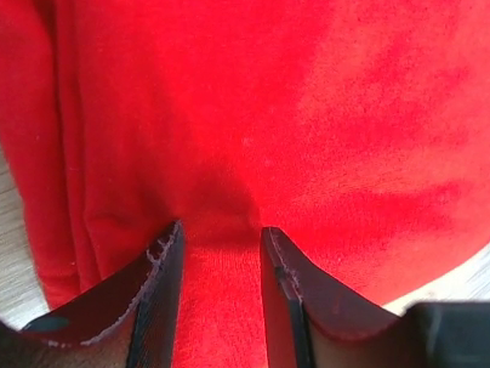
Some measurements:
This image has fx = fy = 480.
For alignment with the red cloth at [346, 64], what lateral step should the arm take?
4 centimetres right, more or less.
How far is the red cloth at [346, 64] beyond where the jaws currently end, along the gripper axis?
4 centimetres in the pointing direction.
